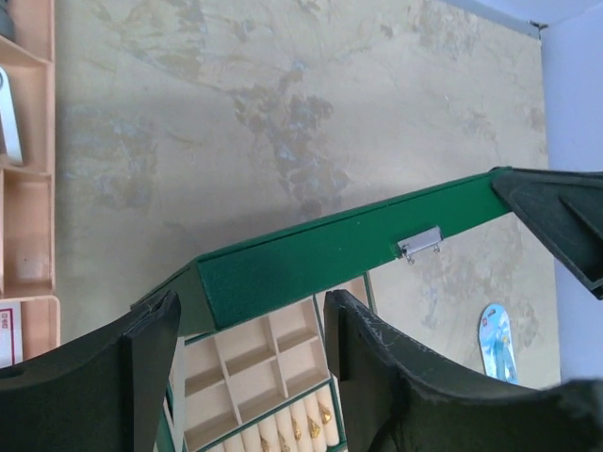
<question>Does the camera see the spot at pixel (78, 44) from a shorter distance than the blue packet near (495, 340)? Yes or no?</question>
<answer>Yes</answer>
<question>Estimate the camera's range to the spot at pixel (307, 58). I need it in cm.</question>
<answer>Maybe 45.5 centimeters.</answer>
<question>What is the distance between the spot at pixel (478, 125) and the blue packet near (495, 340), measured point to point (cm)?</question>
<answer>33.1 centimeters</answer>
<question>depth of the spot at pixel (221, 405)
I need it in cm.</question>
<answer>About 33.1 centimeters.</answer>
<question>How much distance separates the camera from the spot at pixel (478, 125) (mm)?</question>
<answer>Looks like 638 millimeters.</answer>
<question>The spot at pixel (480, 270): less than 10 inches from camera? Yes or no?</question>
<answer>No</answer>
